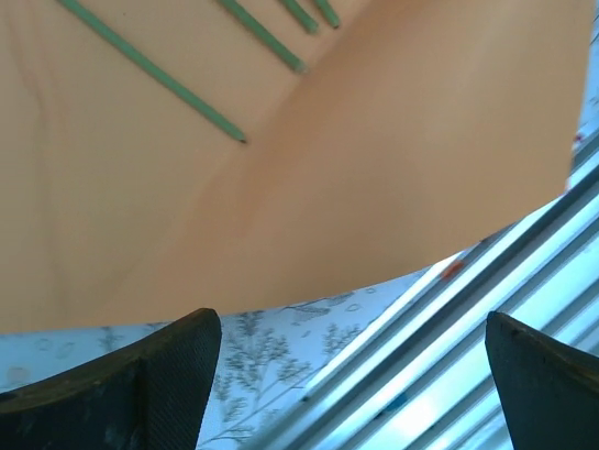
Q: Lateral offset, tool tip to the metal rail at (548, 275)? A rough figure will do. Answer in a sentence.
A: The lateral shift required before the jaws line up with the metal rail at (548, 275) is 11 cm right.
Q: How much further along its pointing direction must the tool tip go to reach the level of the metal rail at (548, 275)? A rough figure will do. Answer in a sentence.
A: The along-axis distance from the fingertips to the metal rail at (548, 275) works out to 7 cm.
